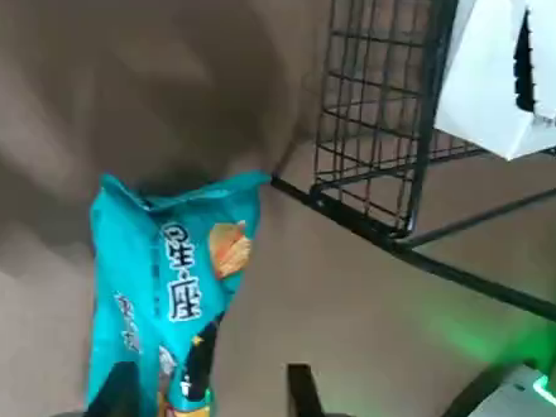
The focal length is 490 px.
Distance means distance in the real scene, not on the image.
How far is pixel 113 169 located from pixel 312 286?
12.0cm

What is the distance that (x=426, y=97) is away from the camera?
0.142 meters

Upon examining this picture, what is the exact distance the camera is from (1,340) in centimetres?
15.1

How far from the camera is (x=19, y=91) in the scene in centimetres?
12.7

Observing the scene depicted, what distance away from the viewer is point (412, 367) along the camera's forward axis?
0.338 meters

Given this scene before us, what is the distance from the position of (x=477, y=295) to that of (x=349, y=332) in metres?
0.127

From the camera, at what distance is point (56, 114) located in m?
0.135

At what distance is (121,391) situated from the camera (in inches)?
4.94

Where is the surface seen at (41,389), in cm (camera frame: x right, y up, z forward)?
(-8.4, -6.5, 16.7)

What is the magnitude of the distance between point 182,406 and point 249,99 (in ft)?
0.338

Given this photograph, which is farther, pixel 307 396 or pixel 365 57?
pixel 365 57

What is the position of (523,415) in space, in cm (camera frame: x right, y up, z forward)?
(19.8, -16.8, 40.8)

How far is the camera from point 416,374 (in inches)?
13.67

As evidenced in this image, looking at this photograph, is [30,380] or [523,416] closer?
[30,380]

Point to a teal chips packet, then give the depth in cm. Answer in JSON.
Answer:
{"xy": [167, 316], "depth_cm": 13.1}

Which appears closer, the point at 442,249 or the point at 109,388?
the point at 109,388

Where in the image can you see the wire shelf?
[392, 96]

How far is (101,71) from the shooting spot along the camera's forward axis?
0.138m
